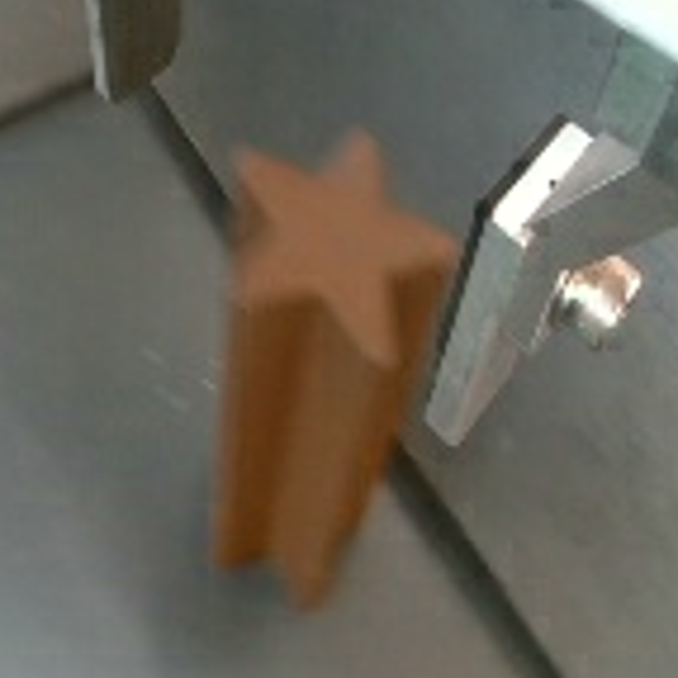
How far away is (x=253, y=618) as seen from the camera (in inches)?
9.09

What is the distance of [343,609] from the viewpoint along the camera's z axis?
9.40 inches

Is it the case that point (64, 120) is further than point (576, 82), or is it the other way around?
point (64, 120)

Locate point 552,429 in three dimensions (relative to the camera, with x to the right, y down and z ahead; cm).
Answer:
(6.5, 2.1, 24.1)

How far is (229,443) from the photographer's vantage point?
189 mm

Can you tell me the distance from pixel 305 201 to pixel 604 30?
0.127 meters

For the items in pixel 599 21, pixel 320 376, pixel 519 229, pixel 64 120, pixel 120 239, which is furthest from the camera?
pixel 64 120

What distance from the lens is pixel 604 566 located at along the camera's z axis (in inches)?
9.07

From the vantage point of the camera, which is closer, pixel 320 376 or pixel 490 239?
pixel 490 239

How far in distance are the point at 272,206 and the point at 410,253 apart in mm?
33

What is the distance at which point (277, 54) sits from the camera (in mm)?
299

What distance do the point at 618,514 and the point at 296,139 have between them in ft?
0.493

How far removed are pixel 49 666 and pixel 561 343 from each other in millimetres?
173

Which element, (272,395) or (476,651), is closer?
(272,395)

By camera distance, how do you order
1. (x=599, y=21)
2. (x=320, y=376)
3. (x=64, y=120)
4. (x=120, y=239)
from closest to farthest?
(x=320, y=376)
(x=599, y=21)
(x=120, y=239)
(x=64, y=120)

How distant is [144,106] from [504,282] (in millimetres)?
254

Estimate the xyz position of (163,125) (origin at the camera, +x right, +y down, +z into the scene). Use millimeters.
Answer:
(-79, -72, 330)

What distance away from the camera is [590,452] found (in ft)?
0.772

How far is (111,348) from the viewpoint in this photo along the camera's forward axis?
0.878ft

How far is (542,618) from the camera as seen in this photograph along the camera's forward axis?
0.235 m

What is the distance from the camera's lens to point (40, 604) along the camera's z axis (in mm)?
218

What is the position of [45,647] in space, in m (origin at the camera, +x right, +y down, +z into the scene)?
(-0.088, 0.070, 0.212)

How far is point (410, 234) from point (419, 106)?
10.4cm
